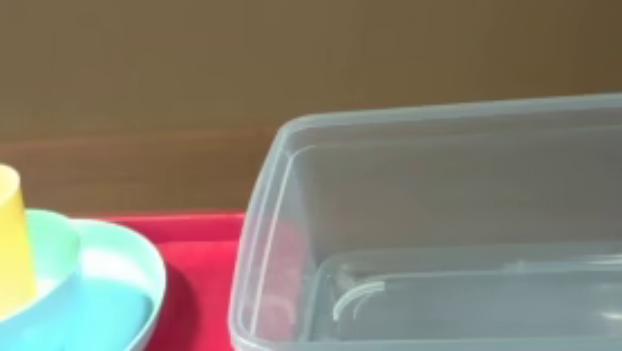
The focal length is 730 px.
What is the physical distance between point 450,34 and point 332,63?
10.1 centimetres

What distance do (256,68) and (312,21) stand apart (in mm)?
65

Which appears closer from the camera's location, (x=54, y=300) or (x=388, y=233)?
(x=54, y=300)

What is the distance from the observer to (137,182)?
1.859ft

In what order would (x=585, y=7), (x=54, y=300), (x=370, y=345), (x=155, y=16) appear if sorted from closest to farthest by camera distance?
(x=370, y=345) → (x=54, y=300) → (x=585, y=7) → (x=155, y=16)

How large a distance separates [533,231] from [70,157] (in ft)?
1.311

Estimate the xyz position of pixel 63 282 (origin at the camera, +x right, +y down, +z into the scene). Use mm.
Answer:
(-121, 53, 359)

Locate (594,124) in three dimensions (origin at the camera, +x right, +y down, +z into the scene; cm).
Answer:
(14.5, -2.7, 37.1)

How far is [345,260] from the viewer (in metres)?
0.417

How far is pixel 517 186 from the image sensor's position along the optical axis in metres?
0.394

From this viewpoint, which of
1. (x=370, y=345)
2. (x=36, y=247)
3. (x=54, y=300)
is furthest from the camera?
(x=36, y=247)

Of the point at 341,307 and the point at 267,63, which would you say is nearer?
the point at 341,307

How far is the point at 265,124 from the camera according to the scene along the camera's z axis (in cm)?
64.0

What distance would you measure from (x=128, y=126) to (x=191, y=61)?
0.296 feet

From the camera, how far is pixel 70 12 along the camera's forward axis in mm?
612

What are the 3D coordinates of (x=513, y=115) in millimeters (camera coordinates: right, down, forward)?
(104, -31, 372)

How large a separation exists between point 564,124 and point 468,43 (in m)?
0.233

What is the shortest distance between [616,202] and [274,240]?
0.677 ft

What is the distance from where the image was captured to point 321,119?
0.377 metres

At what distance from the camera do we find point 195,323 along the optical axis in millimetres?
398

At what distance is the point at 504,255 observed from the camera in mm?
416

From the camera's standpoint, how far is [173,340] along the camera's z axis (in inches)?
15.25

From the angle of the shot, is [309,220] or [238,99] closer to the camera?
[309,220]
